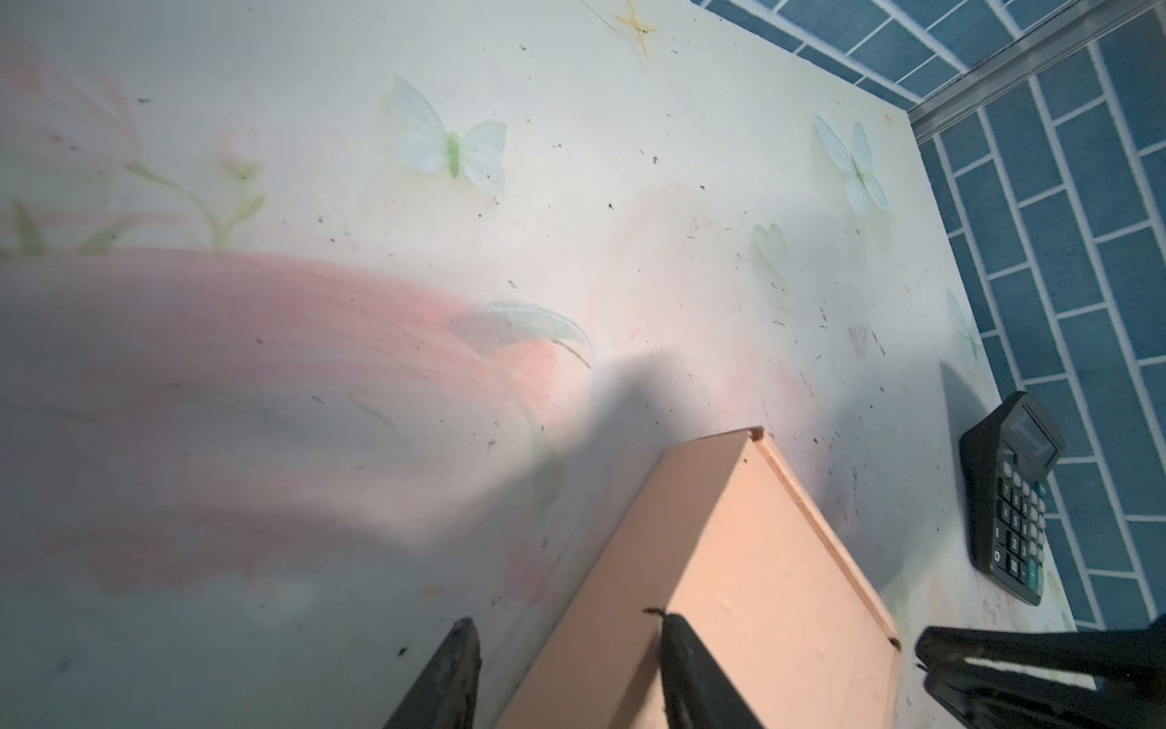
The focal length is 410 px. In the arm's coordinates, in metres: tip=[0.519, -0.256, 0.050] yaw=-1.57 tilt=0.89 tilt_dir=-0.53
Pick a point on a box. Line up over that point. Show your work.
Box: at (722, 550)
Going straight down, the gripper lands at: (499, 609)
Offset right in the picture: about 0.049 m
Offset up in the picture: about 0.016 m
Picture right, in the arm's axes = (cos(yaw), sin(yaw)) = (cos(-1.57), sin(-1.57)) = (0.001, -1.000)
Picture up, in the arm's axes = (-sin(yaw), cos(yaw)) = (1.000, 0.001)
Move = offset right * picture right + offset up * picture up = 0.049 * (0.001, -1.000) + 0.016 * (1.000, 0.001) = (0.016, -0.049) m
Target = tip + move = (0.519, -0.256) + (0.016, -0.049) = (0.535, -0.305) m
Distance to move = sqrt(0.016^2 + (-0.049)^2) = 0.052 m
Lined up before moving (within 0.02 m)? 0.052 >= 0.02, so no
